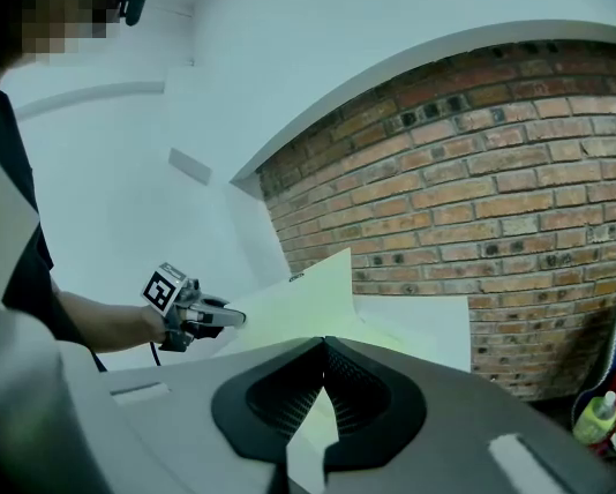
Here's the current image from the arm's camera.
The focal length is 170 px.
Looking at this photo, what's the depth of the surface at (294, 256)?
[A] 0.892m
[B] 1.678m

[A] 0.892m

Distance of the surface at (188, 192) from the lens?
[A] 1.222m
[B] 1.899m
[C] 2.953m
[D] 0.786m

[D] 0.786m

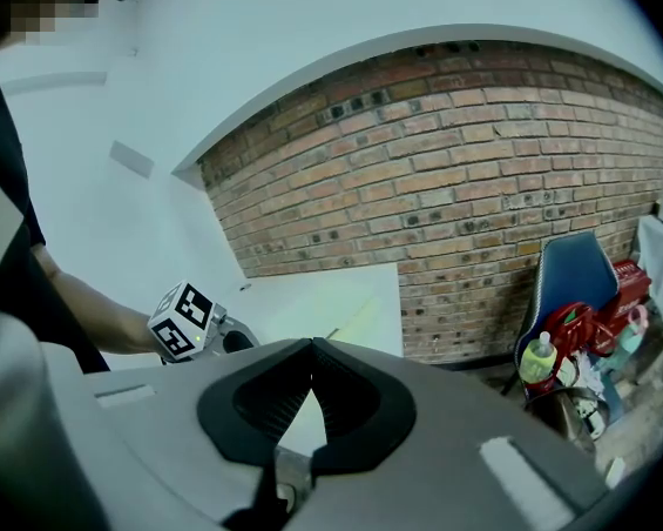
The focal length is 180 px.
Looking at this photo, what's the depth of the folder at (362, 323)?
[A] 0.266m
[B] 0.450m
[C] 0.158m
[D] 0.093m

[B] 0.450m

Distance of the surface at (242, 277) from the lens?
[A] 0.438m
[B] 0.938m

[B] 0.938m

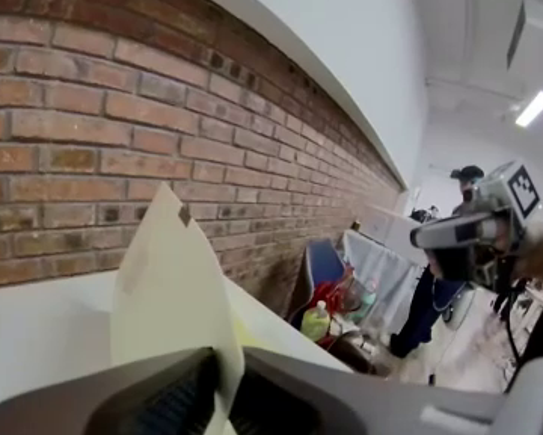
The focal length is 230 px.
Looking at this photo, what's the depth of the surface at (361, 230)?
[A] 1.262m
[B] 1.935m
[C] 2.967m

[B] 1.935m

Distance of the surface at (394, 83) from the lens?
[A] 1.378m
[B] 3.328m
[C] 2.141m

[A] 1.378m

